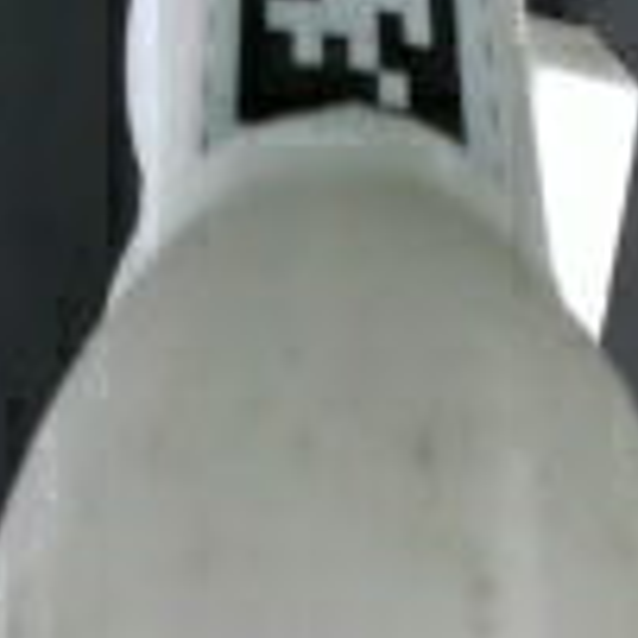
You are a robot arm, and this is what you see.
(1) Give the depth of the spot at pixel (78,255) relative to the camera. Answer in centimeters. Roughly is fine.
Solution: 22 cm
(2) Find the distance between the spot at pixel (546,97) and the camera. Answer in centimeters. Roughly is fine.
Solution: 19 cm
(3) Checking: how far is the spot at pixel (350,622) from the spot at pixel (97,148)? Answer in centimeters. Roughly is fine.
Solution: 17 cm
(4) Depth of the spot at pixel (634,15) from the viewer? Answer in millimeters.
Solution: 223 mm
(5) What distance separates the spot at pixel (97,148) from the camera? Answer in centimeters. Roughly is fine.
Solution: 22 cm
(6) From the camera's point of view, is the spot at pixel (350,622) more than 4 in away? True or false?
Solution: false
